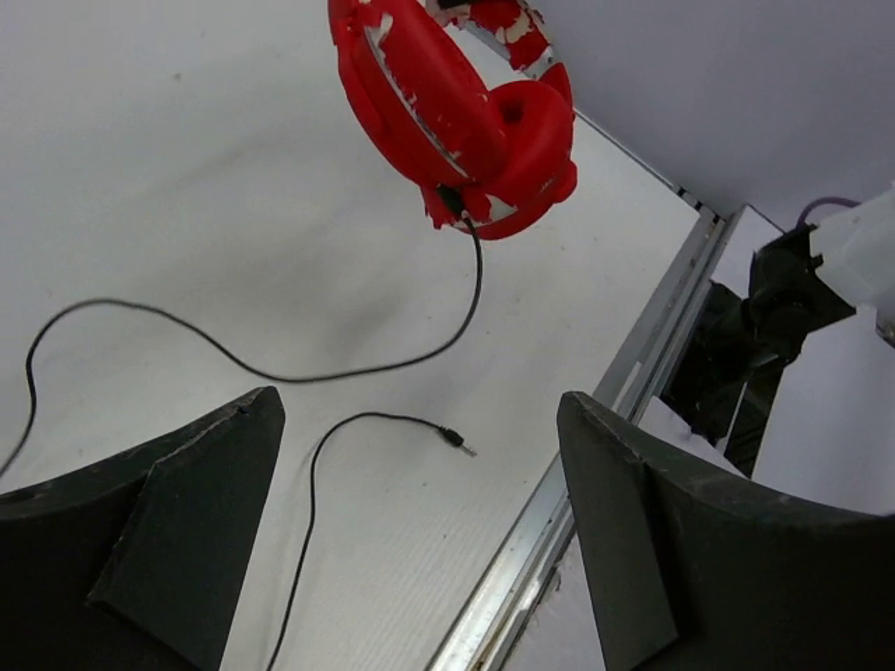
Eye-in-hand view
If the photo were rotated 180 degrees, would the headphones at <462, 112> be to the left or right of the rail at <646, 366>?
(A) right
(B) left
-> A
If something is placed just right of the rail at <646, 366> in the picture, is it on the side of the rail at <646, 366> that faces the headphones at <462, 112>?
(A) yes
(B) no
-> B
